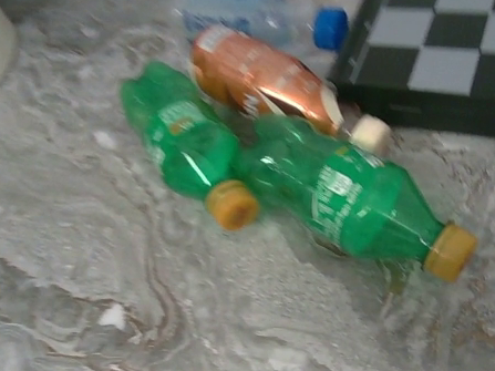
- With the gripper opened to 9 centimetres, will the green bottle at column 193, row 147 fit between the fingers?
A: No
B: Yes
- B
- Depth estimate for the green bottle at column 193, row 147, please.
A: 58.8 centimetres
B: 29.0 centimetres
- B
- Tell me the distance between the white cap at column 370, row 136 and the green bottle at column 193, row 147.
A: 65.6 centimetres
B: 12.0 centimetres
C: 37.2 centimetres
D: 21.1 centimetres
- B
